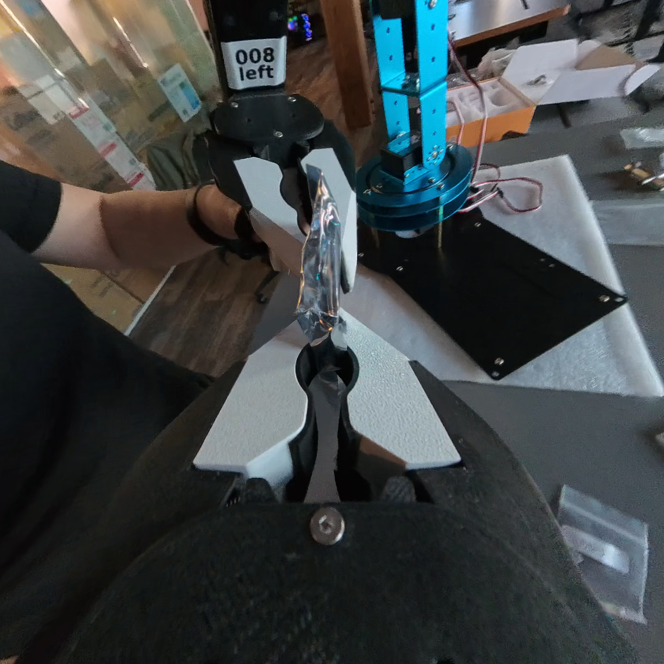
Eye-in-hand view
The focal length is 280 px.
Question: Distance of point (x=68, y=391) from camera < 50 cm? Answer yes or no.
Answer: Yes.

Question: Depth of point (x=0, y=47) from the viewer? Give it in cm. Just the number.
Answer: 155.2

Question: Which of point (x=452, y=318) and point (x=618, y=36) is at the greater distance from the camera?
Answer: point (x=618, y=36)

